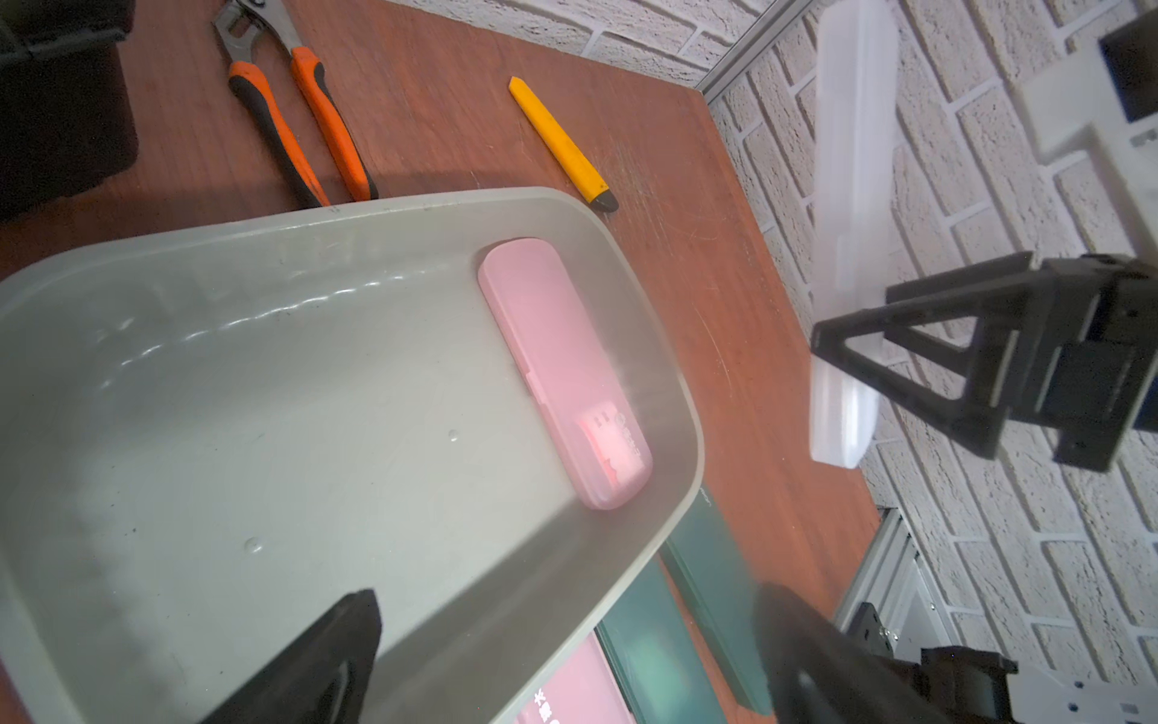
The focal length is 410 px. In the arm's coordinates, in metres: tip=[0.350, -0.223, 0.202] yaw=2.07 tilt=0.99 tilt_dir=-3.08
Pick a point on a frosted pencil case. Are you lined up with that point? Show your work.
Frosted pencil case: at (852, 157)
Spot straight below the gripper: (399, 570)
Offset right in the image ≈ 0.125 m
Offset up in the image ≈ 0.167 m
Image right, in the arm's axes = (cos(yaw), sin(yaw)) = (cos(2.07), sin(2.07)) = (-0.479, 0.878)
Image up, in the arm's axes = (-sin(yaw), cos(yaw)) = (-0.878, -0.479)
Move = offset right × image right + offset up × image up = 0.125 × (-0.479, 0.878) + 0.167 × (-0.878, -0.479) = (-0.207, 0.030) m
Target = tip + move = (0.350, -0.223) + (-0.207, 0.030) = (0.143, -0.193) m
Length of the move = √((-0.207)² + 0.030²) = 0.209 m
Lined up (within 0.02 m)? 0.209 ≥ 0.02, so no
